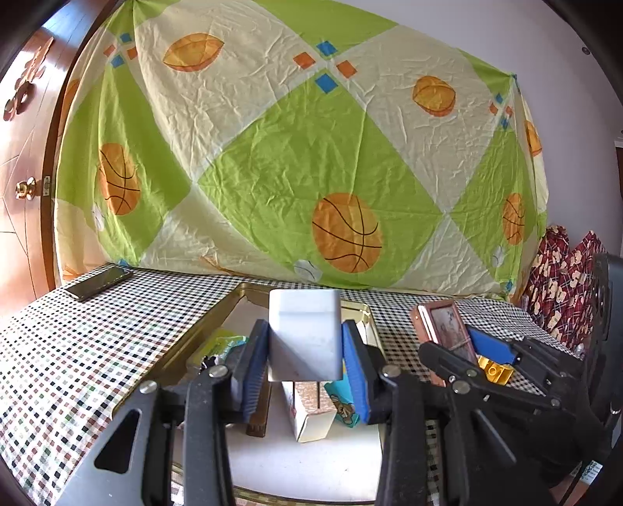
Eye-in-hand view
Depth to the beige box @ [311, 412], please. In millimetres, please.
~146 mm

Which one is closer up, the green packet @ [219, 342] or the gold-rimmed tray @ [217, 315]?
the green packet

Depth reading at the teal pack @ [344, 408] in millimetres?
~178 mm

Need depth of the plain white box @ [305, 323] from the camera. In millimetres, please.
~114 mm

